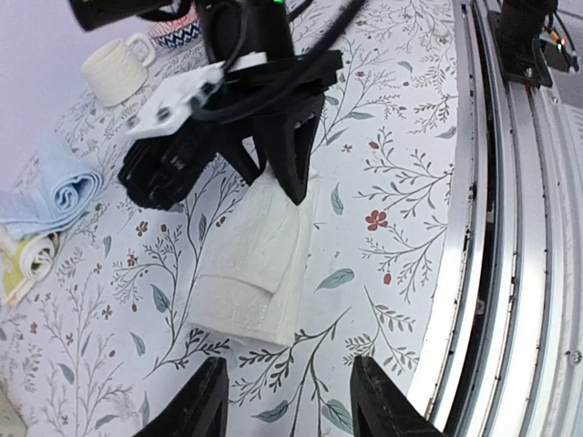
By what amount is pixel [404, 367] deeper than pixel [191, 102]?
It's 0.061m deeper.
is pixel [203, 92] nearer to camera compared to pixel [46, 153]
Yes.
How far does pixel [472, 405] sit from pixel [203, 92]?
roughly 0.242m
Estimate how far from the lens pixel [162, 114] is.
0.120m.
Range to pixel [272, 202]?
It's roughly 0.199m from the lens.
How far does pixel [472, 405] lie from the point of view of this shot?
It's about 0.154m away.
